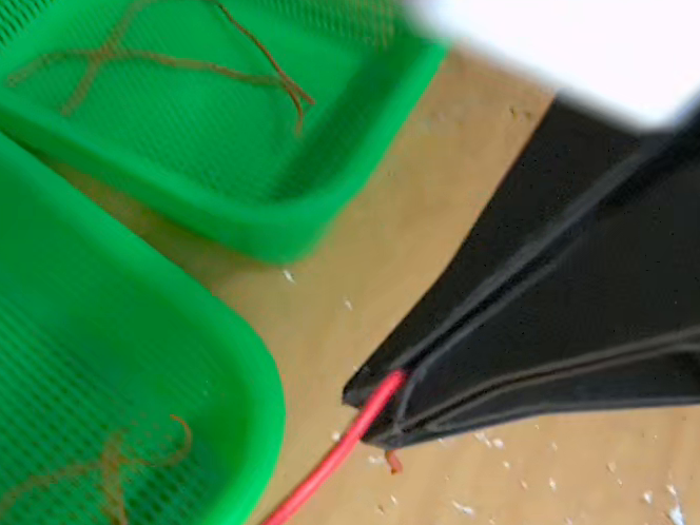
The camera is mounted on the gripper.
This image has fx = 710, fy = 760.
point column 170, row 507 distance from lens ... 15.2 inches
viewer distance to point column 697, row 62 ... 1.9 inches
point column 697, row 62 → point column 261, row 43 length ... 22.2 inches
